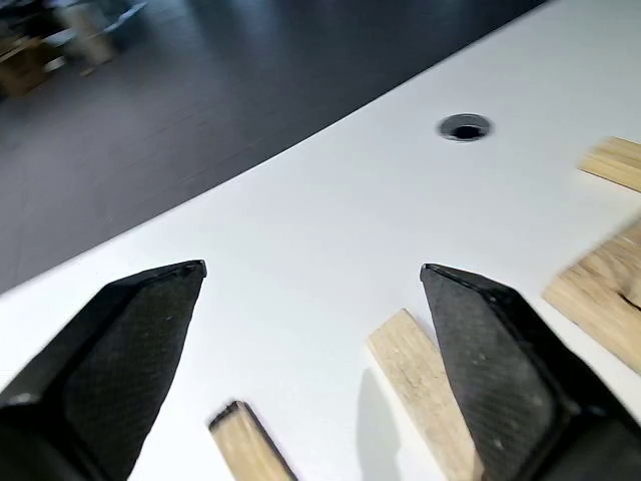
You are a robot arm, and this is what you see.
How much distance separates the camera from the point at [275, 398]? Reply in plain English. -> The camera depth at the point at [275, 398] is 21.8 cm.
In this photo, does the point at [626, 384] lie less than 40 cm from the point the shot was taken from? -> Yes
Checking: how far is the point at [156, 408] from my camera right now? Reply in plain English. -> Along the camera's viewing axis, the point at [156, 408] is 7.4 cm out.
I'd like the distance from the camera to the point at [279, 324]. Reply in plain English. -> The distance from the camera to the point at [279, 324] comes out to 25.7 cm.
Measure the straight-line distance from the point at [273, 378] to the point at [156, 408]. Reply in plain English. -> The segment joining the point at [273, 378] and the point at [156, 408] has a length of 16.3 cm.
